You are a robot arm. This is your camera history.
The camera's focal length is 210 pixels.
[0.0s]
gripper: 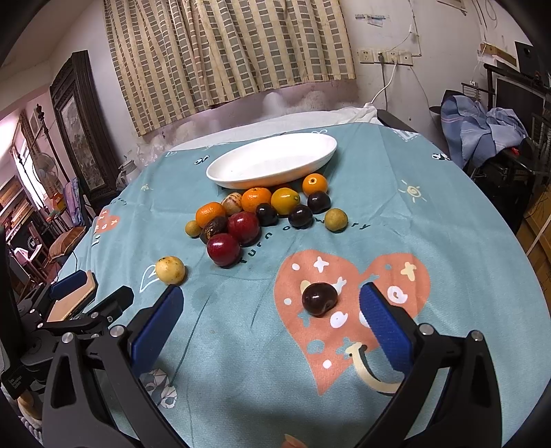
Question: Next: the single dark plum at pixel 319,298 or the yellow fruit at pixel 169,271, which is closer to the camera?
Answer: single dark plum

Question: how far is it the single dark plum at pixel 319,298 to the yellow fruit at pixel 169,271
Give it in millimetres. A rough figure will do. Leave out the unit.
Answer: 175

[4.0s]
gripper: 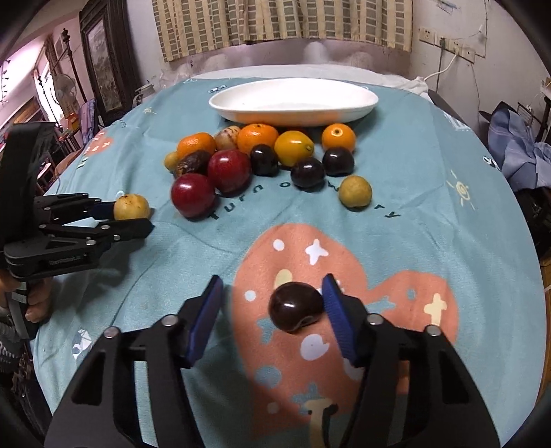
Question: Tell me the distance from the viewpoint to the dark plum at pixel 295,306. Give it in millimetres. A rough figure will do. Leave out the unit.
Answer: 105

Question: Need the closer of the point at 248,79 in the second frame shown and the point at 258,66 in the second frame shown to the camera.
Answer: point at 248,79 in the second frame shown

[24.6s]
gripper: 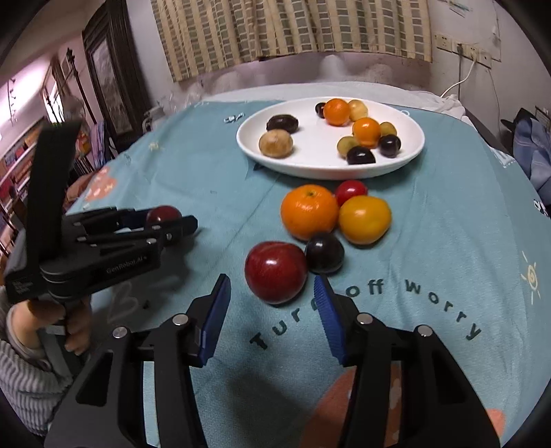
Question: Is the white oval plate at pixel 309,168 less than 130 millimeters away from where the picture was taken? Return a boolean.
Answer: false

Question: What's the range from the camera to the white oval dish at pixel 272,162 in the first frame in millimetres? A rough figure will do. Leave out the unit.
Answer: 434

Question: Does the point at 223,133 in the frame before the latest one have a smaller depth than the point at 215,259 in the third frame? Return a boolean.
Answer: false

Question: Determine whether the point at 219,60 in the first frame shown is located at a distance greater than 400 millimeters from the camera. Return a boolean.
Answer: true

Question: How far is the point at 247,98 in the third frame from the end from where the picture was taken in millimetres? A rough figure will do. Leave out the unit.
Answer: 1097

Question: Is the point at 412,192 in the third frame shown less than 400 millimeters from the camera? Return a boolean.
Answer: true

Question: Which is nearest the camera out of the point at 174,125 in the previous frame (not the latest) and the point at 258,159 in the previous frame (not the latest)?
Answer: point at 258,159 in the previous frame (not the latest)

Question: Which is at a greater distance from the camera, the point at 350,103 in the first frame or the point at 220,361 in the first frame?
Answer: point at 350,103 in the first frame

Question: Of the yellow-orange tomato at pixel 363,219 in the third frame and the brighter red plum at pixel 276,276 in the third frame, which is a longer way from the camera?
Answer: yellow-orange tomato

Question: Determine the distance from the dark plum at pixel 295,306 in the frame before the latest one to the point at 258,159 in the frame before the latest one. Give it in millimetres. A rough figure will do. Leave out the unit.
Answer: 139

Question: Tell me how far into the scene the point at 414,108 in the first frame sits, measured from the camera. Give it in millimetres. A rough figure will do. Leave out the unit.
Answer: 926

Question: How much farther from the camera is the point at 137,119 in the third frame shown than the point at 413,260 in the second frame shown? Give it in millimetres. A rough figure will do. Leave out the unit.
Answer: 1066

